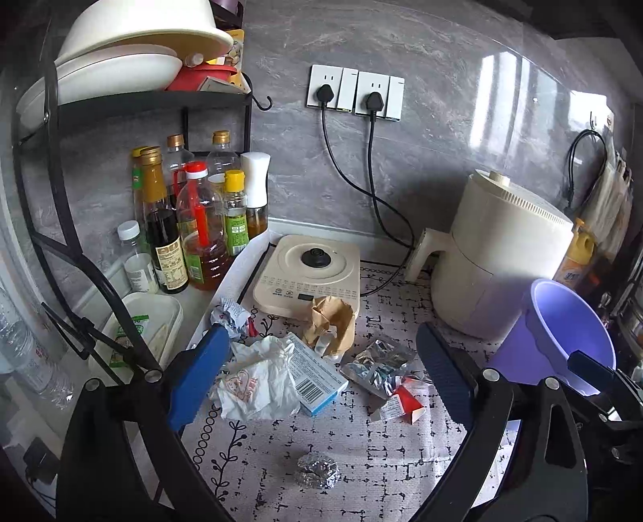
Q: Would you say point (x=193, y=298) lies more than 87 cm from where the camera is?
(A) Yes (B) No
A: B
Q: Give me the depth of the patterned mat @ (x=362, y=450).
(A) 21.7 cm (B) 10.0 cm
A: A
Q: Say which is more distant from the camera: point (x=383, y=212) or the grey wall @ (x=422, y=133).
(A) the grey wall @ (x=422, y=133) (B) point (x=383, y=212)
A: B
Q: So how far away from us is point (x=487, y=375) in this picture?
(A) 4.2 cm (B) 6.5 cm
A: B
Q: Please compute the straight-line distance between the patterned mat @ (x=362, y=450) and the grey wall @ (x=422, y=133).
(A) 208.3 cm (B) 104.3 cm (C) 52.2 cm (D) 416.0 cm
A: C
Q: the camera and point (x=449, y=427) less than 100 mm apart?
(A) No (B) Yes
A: A
